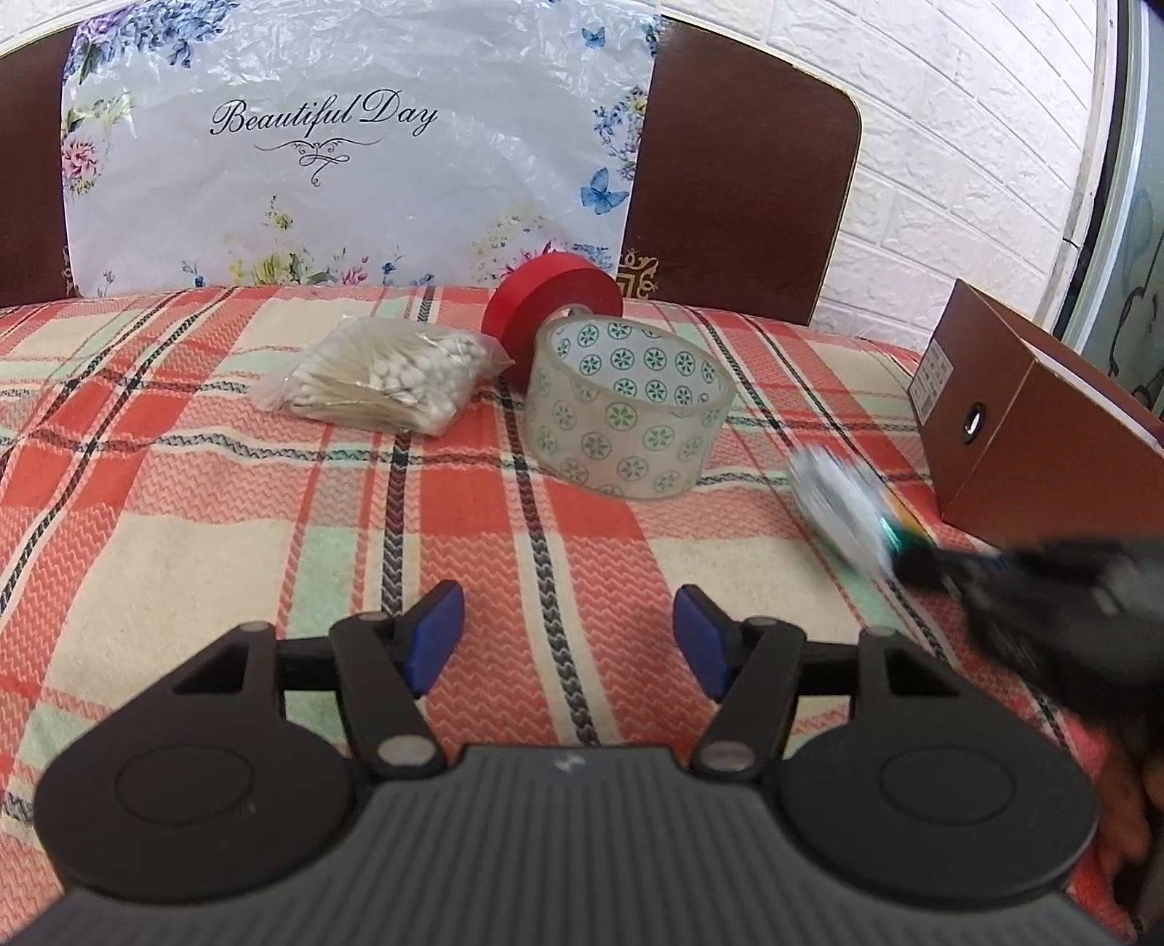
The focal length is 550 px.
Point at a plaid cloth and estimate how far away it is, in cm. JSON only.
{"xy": [217, 509], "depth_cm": 16.0}
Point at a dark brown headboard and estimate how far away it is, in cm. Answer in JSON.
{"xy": [735, 167], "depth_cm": 36.7}
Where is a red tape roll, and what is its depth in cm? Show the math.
Location: (553, 305)
Opposite edges: (501, 346), (597, 267)
Size in pixels = √((597 - 501)² + (346 - 267)²) = 124 px
True size ≈ 5.6 cm
Distance from the camera = focal length × true size / size in pixels = 550 × 5.6 / 124 = 24.8 cm
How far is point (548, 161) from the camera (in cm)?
34.2
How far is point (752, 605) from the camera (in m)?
0.17
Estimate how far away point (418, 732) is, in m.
0.06
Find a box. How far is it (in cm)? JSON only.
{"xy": [1019, 428], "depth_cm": 19.6}
